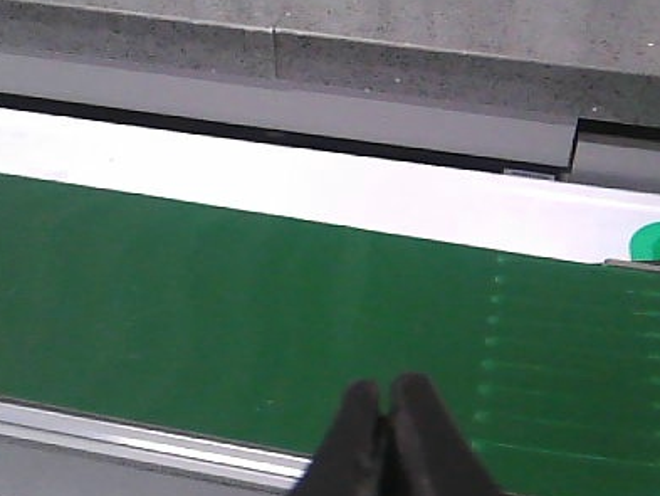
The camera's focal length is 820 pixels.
The z-distance from the camera to the spot at [306, 110] is 63.0 centimetres.
Relative to the camera, the spot at [550, 31] sits at a depth of 59.2 centimetres.
As for the spot at [294, 66] and the spot at [620, 313], the farther away is the spot at [294, 66].
Of the spot at [457, 234] and the spot at [62, 429], the one with the larger depth is the spot at [457, 234].
Seen from the camera, the spot at [640, 172] lies at a depth of 59.5 centimetres.
Between the spot at [550, 31] and the spot at [294, 66], the distance is 18.8 centimetres.
The distance separating the spot at [62, 429] and the spot at [640, 172] is roughly 43.7 centimetres.
